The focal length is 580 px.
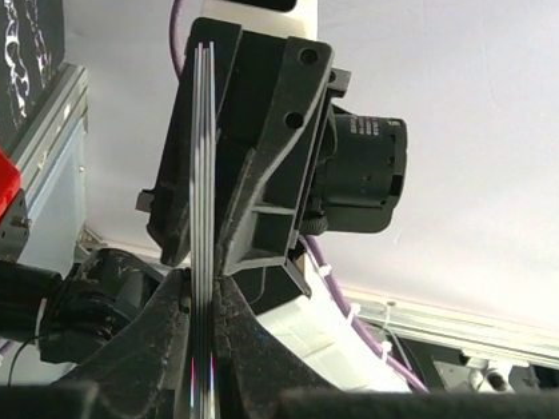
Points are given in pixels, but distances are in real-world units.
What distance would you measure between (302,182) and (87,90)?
437 millimetres

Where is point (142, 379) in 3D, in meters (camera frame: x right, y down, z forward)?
(-0.019, 0.023, 0.077)

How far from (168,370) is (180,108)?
0.19 meters

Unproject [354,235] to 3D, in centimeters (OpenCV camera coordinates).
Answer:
(9.3, 3.3, 75.2)

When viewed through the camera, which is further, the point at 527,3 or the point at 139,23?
the point at 139,23

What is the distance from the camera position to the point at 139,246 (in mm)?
802

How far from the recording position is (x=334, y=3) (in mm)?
540

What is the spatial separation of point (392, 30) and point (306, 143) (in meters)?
0.33

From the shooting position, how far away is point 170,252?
0.658 ft

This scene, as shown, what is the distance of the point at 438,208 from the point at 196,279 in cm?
62.2

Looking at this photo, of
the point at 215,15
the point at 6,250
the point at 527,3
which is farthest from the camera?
the point at 527,3

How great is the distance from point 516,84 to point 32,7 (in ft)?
1.49

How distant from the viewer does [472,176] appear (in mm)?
673

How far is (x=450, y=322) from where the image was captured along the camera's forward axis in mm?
847

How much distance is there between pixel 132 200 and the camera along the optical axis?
745 millimetres

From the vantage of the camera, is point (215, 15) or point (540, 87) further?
point (540, 87)

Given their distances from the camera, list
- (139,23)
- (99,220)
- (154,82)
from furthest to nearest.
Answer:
(99,220), (154,82), (139,23)

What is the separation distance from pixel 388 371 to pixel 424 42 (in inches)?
12.05

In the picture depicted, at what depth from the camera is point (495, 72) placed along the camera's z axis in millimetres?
578

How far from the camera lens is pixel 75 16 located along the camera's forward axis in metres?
0.56

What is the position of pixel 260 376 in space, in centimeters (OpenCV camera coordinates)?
(-0.3, 2.3, 8.0)

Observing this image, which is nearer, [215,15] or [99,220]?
[215,15]

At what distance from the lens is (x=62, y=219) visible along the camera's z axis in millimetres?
664
